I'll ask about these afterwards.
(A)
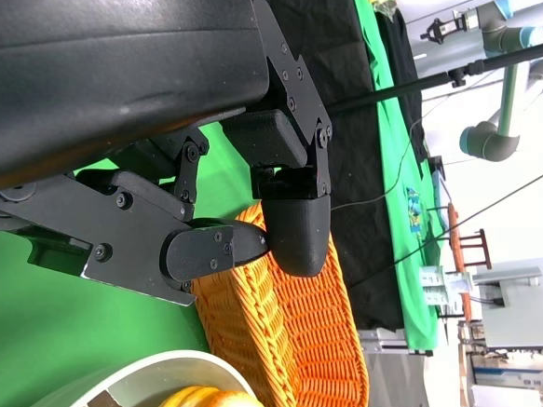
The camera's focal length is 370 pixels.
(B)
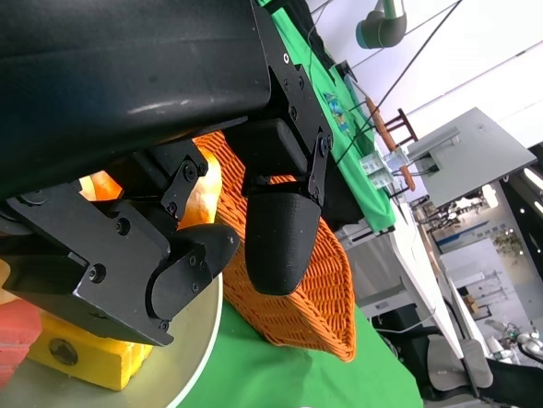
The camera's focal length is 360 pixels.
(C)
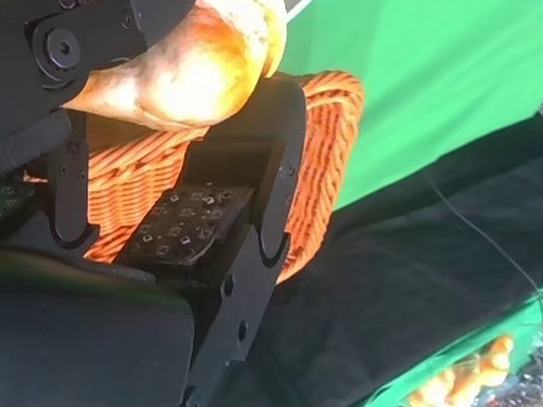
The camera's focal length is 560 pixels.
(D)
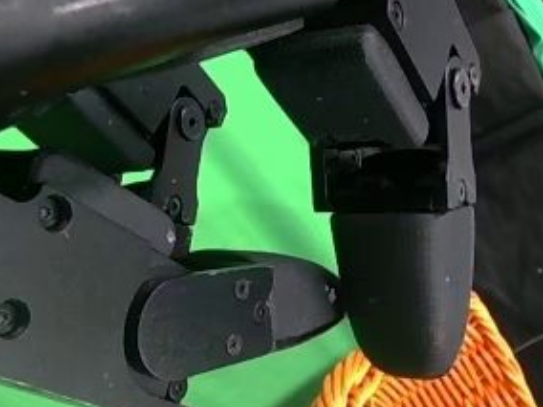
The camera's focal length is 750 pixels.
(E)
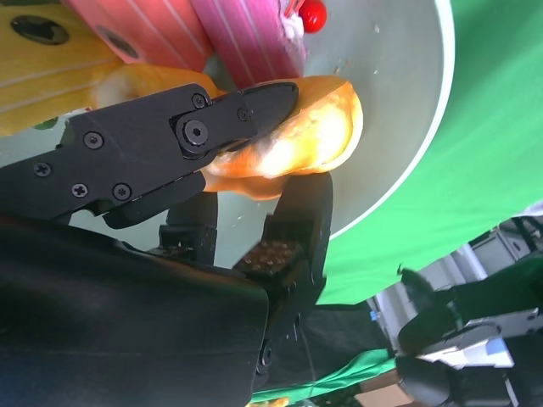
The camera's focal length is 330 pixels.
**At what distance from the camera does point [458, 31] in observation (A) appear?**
47.5 in

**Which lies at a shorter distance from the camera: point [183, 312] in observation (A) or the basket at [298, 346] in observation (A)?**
point [183, 312] in observation (A)

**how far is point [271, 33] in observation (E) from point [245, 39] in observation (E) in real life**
0.4 in

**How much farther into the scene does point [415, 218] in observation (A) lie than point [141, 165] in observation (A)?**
33.1 in

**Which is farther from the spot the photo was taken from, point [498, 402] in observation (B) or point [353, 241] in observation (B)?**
point [498, 402] in observation (B)

